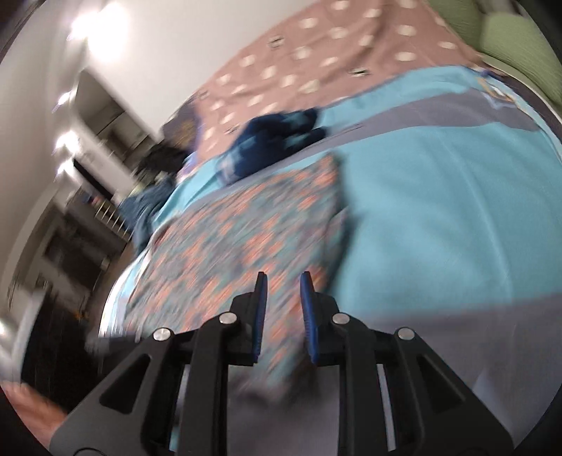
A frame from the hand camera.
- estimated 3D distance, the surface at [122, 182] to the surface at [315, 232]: 3588 millimeters
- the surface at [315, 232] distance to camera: 203 millimeters
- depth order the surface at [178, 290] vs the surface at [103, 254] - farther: The surface at [103, 254]
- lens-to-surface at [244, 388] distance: 141 millimeters
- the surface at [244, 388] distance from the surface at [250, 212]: 229 millimeters
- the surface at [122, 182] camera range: 2675 millimeters
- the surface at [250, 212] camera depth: 308 millimeters
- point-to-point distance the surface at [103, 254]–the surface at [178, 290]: 5359 millimeters
